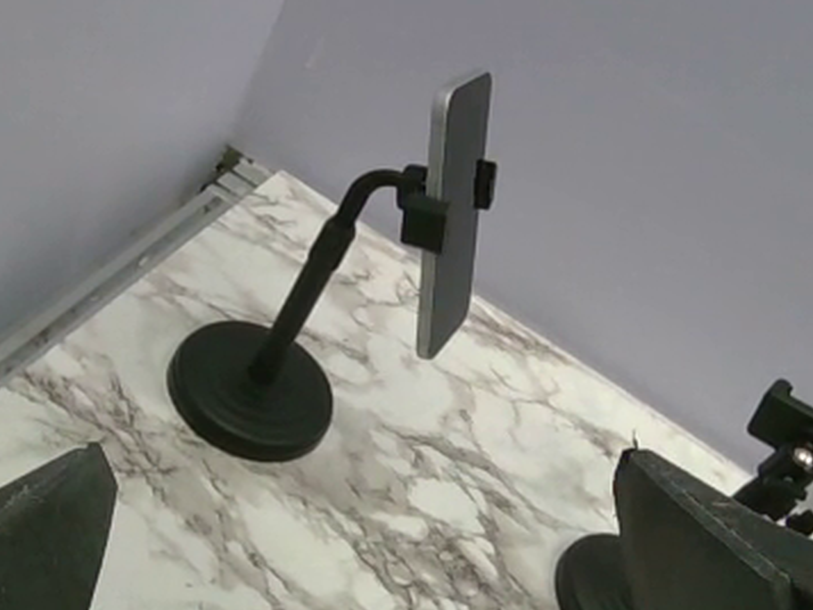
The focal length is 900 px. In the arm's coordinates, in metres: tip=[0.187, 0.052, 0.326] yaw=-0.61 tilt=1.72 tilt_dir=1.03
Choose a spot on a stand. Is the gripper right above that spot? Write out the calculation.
Stand: pixel (244, 385)
Going straight down, the gripper lands: below the picture
Offset right in the picture ≈ 0.039 m
Offset up in the picture ≈ 0.328 m
Picture right, in the arm's axes = (cos(yaw), sin(yaw)) = (cos(-0.61), sin(-0.61)) = (0.820, -0.573)
Picture up, in the arm's axes = (-sin(yaw), cos(yaw)) = (0.573, 0.820)
Move = offset right * picture right + offset up * picture up = 0.039 * (0.820, -0.573) + 0.328 * (0.573, 0.820) = (0.220, 0.247) m
Target = tip + move = (0.187, 0.052) + (0.220, 0.247) = (0.407, 0.299) m
Length of the move = sqrt(0.220^2 + 0.247^2) = 0.331 m
Lined up (within 0.02 m)? 0.331 >= 0.02, so no
